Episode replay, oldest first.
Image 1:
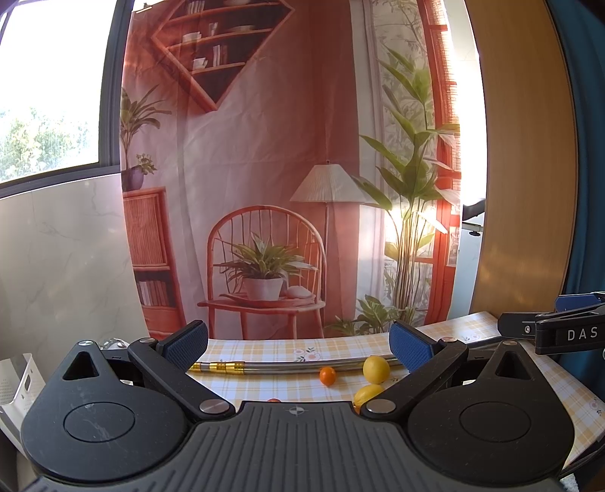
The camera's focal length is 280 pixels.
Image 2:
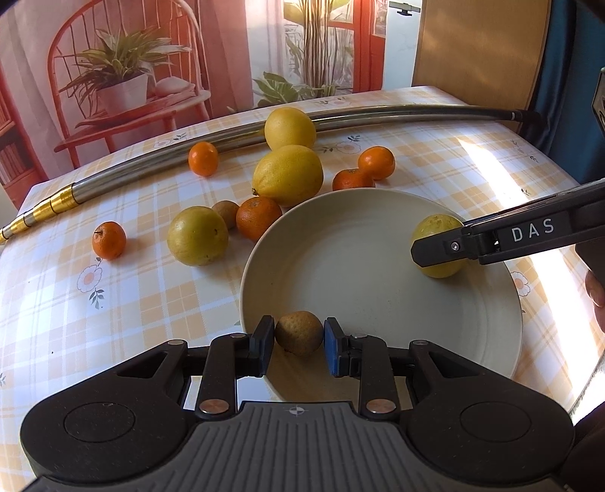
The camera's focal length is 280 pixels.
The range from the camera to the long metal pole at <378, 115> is 35 centimeters.
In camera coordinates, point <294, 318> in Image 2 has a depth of 14 centimeters.
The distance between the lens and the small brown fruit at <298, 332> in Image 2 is 14 centimeters.
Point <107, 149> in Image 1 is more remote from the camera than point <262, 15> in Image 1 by 35 centimeters.
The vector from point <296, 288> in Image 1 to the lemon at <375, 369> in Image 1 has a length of 51 centimeters.
